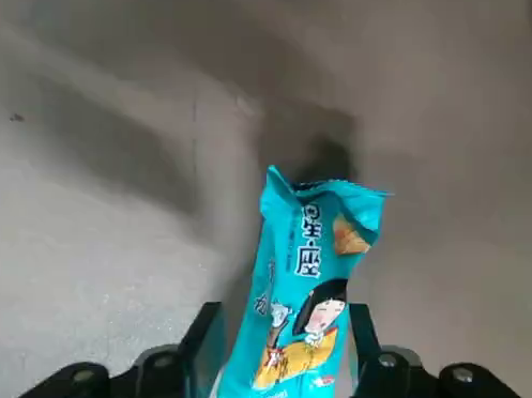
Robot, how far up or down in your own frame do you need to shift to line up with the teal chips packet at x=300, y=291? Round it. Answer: Up: 1 centimeter
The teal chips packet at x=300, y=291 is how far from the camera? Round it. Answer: 16 centimeters
